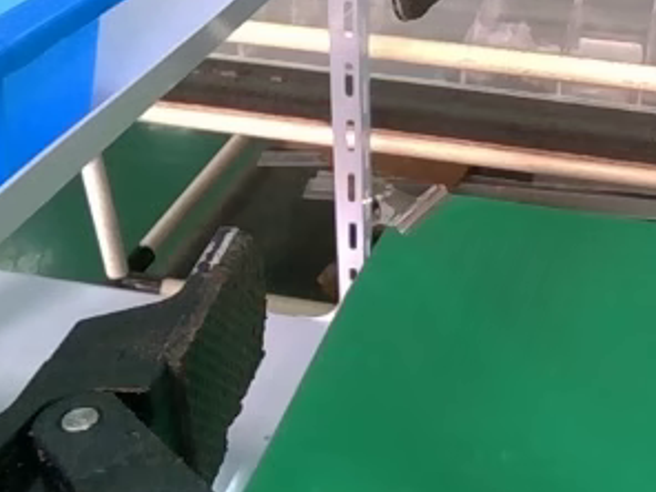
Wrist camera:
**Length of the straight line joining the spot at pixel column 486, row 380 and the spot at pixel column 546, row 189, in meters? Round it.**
0.38 m

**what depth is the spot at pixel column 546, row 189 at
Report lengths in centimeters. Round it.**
102 cm

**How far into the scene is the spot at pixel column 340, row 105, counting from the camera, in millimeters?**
727 mm

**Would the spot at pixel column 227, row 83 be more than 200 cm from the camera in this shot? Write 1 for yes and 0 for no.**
0

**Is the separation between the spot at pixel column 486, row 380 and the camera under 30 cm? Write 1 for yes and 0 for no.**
0

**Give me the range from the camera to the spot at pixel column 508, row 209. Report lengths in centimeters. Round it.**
88 cm

